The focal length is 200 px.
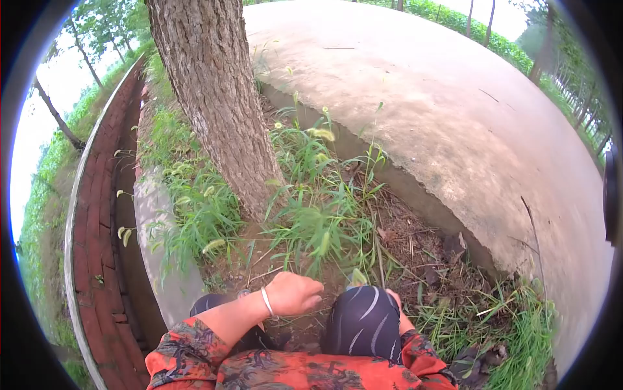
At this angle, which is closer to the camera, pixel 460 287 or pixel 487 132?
pixel 460 287

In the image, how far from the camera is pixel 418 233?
667mm

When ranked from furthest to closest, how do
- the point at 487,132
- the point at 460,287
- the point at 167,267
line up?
1. the point at 487,132
2. the point at 167,267
3. the point at 460,287

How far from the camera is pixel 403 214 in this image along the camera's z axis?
28.19 inches

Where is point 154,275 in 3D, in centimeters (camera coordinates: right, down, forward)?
(-83.2, 40.6, 72.1)

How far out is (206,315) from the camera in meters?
0.264

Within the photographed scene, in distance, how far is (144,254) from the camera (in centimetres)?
76.8

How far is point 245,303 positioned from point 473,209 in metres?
0.759

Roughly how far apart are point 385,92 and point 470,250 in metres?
0.901

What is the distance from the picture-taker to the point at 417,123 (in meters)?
0.809

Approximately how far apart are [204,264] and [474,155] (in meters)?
1.360

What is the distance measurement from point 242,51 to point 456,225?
77.6cm

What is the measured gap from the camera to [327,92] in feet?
3.122

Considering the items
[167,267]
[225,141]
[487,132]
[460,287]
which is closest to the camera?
[225,141]

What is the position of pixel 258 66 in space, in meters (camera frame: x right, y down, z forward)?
(-0.365, -0.828, 1.039)

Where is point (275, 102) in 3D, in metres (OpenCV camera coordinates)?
(-0.239, -0.558, 1.084)

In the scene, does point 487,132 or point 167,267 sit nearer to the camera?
point 167,267

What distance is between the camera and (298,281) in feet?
1.092

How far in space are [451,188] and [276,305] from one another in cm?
68.8

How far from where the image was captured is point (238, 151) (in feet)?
1.311

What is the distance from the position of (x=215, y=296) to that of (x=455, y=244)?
0.753m

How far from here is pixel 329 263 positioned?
70.8 cm
